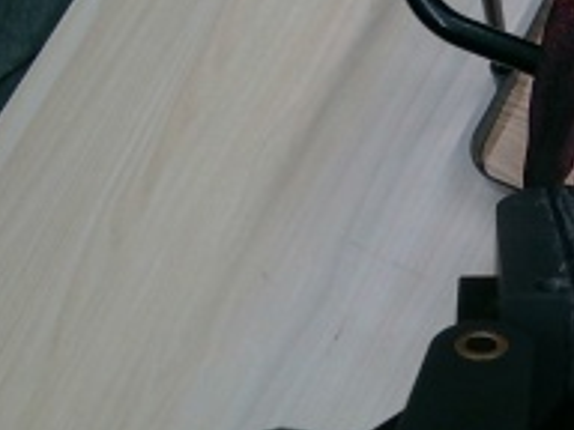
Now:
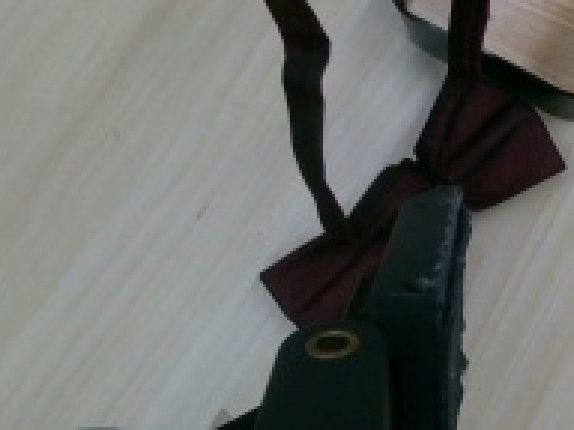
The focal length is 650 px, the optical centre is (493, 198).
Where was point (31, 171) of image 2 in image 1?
[204, 309]
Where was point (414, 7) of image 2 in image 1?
[489, 160]
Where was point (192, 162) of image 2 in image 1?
[327, 295]
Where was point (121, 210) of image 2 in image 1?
[276, 336]
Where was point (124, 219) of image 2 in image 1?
[279, 343]
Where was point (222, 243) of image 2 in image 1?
[357, 358]
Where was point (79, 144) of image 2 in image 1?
[238, 285]
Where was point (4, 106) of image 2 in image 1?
[177, 257]
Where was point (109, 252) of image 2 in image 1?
[270, 370]
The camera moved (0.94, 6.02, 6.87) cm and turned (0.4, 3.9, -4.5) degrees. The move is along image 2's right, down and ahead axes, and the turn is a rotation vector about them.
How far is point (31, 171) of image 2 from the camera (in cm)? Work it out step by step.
Same point in image 1: (204, 309)
Lens distortion: small
With the camera's turn undone = (204, 309) rotated by (-0.4, -3.9, 4.5) degrees = (141, 292)
Disparity in y = 292 - 171 = 121 px
Pixels from centre = 292 - 198 = 94 px
Depth = (focal length * move down - pixels from centre * move ahead) / disparity = (650 * 6.02 - 94 * 6.87) / 121 = (3913 - 645.78) / 121 = 3267.22 / 121 = 27.0 cm
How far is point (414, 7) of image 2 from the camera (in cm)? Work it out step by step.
Same point in image 1: (489, 160)
Lens distortion: small
With the camera's turn undone = (489, 160) rotated by (-0.4, -3.9, 4.5) degrees = (448, 163)
Disparity in y = 163 - 7 = 156 px
Pixels from centre = 163 - 198 = -35 px
Depth = (focal length * move down - pixels from centre * move ahead) / disparity = (650 * 6.02 - (-35) * 6.87) / 156 = (3913 - (-240.45)) / 156 = 4153.45 / 156 = 26.6 cm
